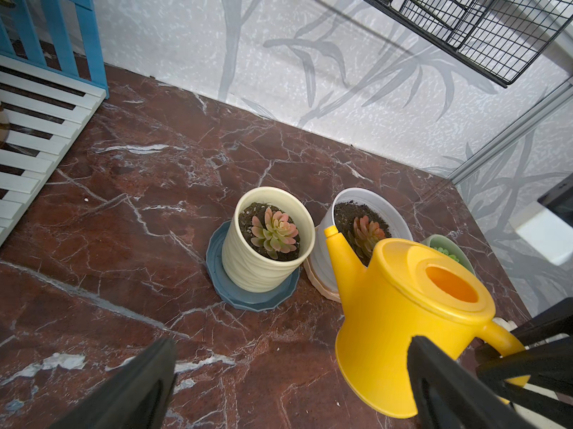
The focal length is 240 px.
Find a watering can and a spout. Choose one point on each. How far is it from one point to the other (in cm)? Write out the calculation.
Watering can: at (416, 294), depth ≈ 17.3 cm
Spout: at (349, 269), depth ≈ 25.3 cm
Gap across the image ≈ 2.8 cm
Depth gap = 25.3 - 17.3 = 8.0 cm
Straight-line distance = √(gap across the image² + depth gap²) = √(2.8² + 8.0²) = 8.5 cm
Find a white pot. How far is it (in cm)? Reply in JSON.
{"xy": [258, 273], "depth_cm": 27.9}
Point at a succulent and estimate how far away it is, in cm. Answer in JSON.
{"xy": [275, 234], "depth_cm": 29.4}
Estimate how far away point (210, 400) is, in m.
0.254
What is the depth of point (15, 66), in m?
0.347
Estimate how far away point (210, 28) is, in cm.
45.6
